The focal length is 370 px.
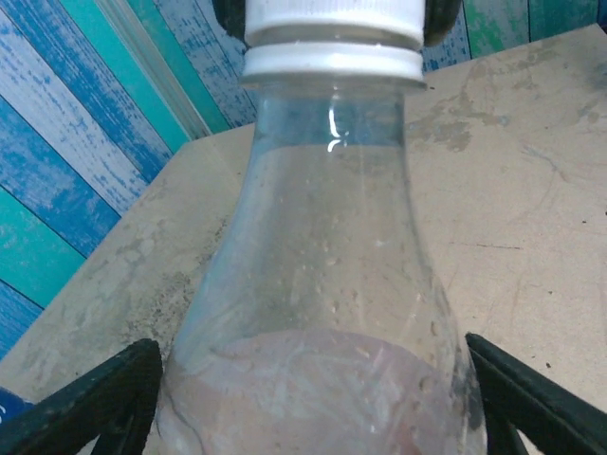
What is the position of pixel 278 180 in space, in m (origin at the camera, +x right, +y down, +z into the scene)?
(-0.006, -0.011, 0.084)

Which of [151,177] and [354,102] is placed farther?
[151,177]

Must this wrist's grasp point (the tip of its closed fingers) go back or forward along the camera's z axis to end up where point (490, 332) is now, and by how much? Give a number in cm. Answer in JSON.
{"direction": "forward", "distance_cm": 14.3}

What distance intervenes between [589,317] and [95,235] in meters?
0.642

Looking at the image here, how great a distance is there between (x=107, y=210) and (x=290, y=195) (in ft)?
2.090

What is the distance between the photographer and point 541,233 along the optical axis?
0.276 meters

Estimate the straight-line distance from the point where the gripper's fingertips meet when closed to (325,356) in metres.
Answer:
0.021

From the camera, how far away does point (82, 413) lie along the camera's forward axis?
65 millimetres

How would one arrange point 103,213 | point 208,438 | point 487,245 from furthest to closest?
1. point 103,213
2. point 487,245
3. point 208,438

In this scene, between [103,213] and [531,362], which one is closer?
[531,362]

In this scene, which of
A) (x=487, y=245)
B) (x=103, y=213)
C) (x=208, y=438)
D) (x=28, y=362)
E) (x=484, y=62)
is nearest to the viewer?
(x=208, y=438)

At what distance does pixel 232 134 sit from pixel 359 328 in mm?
673

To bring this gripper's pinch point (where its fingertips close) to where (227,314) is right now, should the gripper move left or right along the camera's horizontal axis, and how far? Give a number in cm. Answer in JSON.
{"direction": "left", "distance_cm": 1.8}

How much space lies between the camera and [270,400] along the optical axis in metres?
0.073

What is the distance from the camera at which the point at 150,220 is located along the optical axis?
1.883 ft

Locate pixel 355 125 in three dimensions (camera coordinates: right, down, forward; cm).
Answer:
(1.1, -2.2, 8.0)

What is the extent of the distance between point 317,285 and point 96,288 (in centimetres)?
50.0

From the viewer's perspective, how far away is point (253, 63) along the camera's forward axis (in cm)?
7.8

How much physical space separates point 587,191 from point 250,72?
0.311 metres

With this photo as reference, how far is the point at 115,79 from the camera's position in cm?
66.8

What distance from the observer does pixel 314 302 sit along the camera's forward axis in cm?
8.0

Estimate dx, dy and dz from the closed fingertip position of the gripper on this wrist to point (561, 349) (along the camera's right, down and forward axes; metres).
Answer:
(0.149, 0.038, 0.119)

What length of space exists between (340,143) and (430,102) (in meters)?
0.459

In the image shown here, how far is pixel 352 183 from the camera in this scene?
0.269 ft

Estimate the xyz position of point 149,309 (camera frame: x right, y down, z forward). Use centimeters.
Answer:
(-17.2, 9.0, 40.8)

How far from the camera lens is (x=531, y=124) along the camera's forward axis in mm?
371

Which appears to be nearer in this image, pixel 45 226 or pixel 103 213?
pixel 45 226
